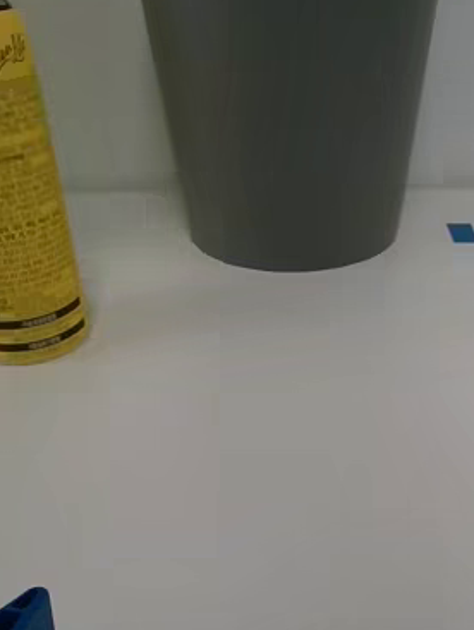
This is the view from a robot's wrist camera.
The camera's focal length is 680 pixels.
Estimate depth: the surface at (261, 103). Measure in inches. ~16.0 in
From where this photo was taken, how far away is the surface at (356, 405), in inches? ~12.6 in
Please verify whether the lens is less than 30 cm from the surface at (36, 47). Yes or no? no
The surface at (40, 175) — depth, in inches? ~13.3 in
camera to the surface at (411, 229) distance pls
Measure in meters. ~0.521 m
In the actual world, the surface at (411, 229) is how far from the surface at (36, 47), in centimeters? ~33.1 cm
